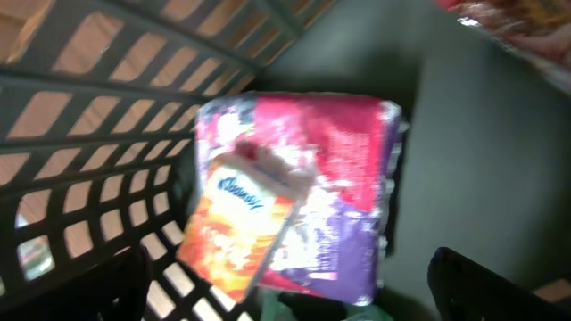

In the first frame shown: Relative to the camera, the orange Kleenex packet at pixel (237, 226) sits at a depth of 163mm.
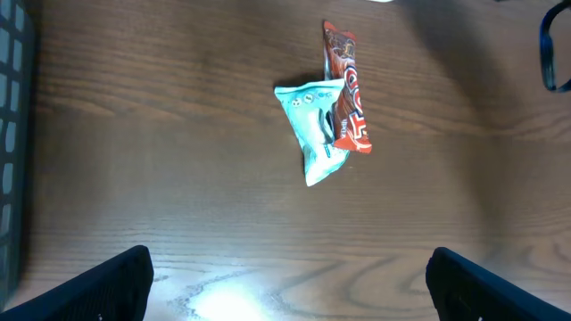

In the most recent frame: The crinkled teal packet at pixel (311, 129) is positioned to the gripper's right.
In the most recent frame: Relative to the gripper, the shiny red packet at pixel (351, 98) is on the right.
